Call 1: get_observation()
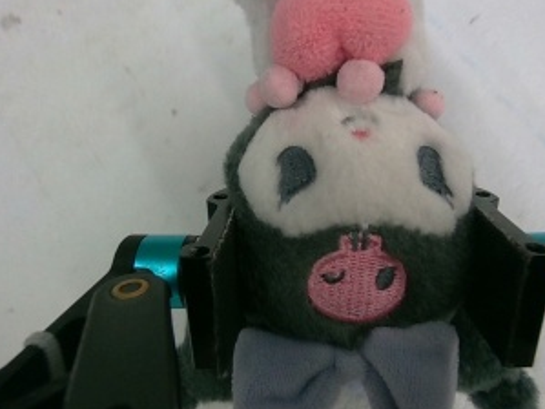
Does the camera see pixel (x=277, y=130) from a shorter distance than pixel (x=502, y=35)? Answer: Yep.
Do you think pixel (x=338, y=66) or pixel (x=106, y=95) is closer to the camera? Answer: Pixel (x=338, y=66).
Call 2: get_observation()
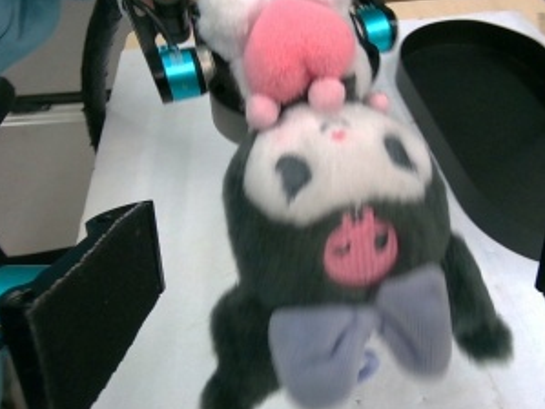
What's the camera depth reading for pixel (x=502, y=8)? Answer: About 20.9 inches.
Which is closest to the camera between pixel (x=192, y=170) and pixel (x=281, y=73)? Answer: Pixel (x=281, y=73).
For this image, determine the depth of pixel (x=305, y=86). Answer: About 4.0 inches.
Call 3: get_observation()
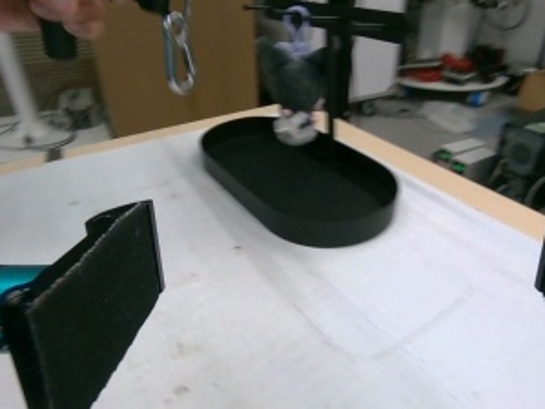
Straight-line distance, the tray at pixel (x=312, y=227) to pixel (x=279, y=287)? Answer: About 2.5 inches.
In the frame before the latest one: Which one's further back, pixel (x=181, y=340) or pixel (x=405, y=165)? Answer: Pixel (x=181, y=340).
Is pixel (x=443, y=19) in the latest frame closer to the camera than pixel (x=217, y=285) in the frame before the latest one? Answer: Nope.
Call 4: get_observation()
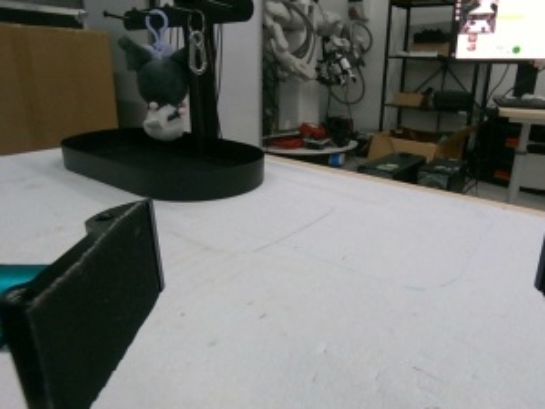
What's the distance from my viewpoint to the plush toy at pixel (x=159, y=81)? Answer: About 19.6 inches.
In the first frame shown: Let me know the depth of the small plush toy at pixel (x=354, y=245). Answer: About 2.4 inches.
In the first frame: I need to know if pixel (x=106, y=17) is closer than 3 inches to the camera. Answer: Nope.
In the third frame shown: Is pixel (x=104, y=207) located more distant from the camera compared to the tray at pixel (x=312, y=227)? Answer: Yep.
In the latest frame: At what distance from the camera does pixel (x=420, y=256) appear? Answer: About 11.2 inches.
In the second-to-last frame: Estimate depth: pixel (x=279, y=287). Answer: About 13.1 inches.
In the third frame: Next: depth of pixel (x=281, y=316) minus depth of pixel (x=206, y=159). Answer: About -7.2 inches.
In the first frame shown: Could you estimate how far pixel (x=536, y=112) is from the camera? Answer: About 5.3 inches.
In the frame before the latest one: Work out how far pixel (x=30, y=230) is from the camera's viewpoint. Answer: About 16.6 inches.
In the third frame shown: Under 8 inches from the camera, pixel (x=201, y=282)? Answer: Nope.
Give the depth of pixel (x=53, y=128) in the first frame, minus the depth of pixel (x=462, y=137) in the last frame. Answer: -92.5 inches.
